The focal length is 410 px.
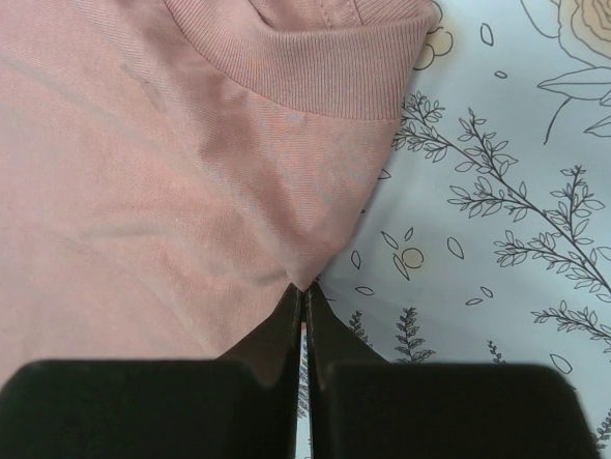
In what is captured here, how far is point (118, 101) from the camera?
155 mm

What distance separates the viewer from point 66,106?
16.6cm

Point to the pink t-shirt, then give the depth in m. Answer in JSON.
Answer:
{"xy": [131, 171], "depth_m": 0.164}

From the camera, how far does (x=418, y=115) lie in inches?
4.75

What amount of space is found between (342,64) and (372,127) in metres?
0.02

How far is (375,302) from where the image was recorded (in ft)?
0.48

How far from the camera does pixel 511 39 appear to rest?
0.11 m

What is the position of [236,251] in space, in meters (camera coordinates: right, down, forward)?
(-0.026, 0.008, 0.157)

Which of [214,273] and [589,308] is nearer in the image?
[589,308]

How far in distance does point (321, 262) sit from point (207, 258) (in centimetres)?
4.8

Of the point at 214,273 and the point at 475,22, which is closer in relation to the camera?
the point at 475,22

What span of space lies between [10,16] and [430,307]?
194mm

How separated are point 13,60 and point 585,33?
0.20m

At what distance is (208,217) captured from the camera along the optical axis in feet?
0.51

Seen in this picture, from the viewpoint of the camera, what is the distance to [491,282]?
0.424 ft

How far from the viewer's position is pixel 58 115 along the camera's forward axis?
16.9 centimetres

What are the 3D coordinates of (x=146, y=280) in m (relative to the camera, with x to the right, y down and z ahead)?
(-0.070, 0.022, 0.178)

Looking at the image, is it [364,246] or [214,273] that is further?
[214,273]
